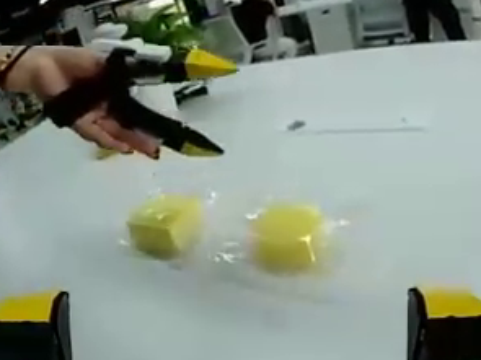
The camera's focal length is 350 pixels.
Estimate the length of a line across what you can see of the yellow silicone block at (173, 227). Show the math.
Actual size ≈ 10.2 cm
Opposite edges: (127, 227), (201, 227)
Size in the image = 201 - 127 = 74 px
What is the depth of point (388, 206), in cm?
39.0
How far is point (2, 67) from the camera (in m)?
0.280
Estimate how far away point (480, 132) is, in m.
0.452
